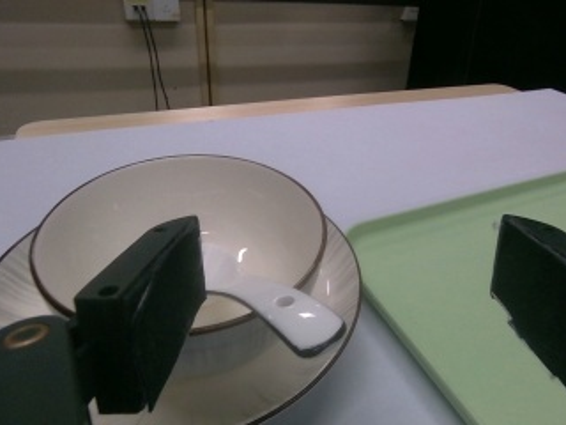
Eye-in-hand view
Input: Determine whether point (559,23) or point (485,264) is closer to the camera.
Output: Point (485,264) is nearer the lens.
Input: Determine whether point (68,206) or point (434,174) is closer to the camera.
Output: Point (68,206) is nearer the lens.
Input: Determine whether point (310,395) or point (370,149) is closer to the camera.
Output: Point (310,395) is nearer the lens.
